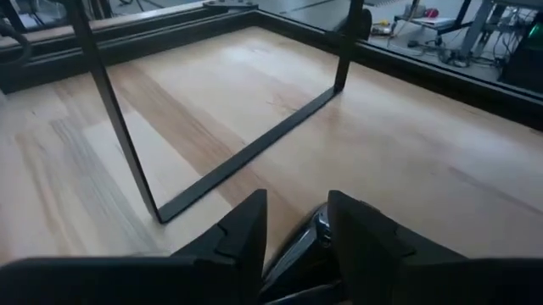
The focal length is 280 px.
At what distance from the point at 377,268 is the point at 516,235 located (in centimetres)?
14.5

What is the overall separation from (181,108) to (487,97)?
0.30 m

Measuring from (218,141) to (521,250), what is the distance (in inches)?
7.95

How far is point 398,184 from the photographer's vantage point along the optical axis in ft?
0.61

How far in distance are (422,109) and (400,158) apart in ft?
0.27

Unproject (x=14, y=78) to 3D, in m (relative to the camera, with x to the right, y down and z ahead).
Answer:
(-0.252, -0.073, 0.268)

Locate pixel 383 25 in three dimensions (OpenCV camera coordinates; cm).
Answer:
(115.9, -132.7, 285.2)

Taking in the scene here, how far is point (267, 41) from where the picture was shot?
1.299ft

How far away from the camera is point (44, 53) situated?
299 millimetres

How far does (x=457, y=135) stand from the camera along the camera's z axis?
0.23 m

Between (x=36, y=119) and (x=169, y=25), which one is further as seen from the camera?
(x=169, y=25)

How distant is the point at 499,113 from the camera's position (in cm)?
27.2

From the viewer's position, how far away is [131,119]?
0.792 ft

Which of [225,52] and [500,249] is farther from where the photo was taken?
[225,52]

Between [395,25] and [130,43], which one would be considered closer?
[130,43]

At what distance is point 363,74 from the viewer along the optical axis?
314 millimetres

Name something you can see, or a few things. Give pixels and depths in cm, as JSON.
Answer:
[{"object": "glossy black dish", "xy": [299, 244], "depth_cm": 14.7}]

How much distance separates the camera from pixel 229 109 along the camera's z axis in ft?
0.84
